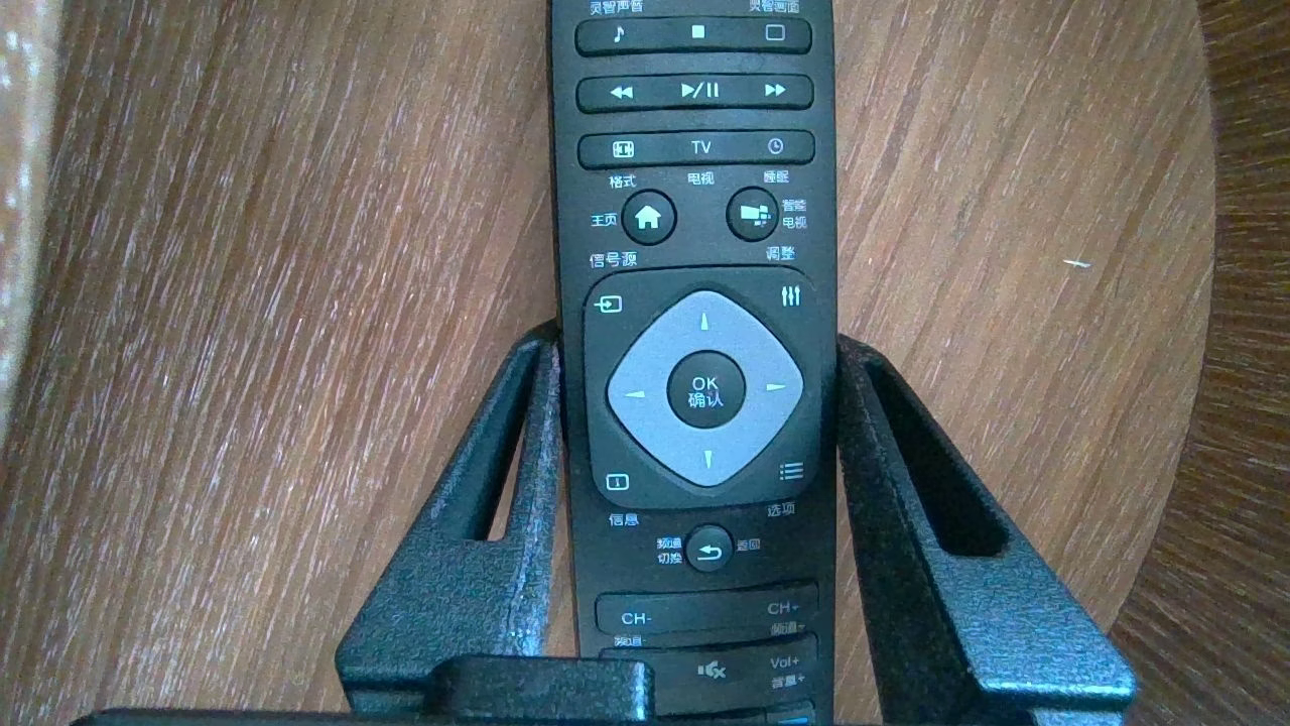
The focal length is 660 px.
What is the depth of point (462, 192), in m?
0.13
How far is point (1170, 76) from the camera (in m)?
0.14
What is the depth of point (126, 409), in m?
0.13
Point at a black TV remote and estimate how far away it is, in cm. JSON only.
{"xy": [691, 104], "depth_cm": 10.0}
